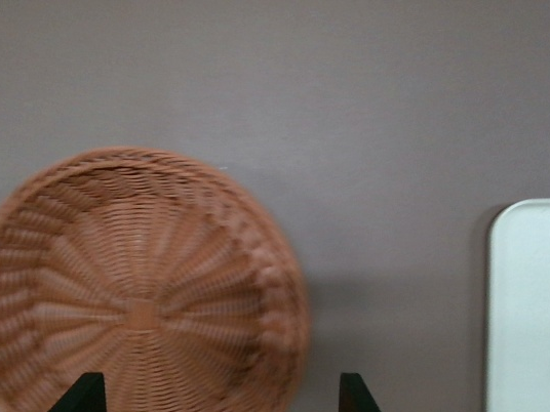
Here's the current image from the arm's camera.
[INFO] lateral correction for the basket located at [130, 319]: Left.
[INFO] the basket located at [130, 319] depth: 14 inches.
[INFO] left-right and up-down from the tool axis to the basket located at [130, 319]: Left by 4 inches and down by 2 inches.
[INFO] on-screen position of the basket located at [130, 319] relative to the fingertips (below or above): Above.
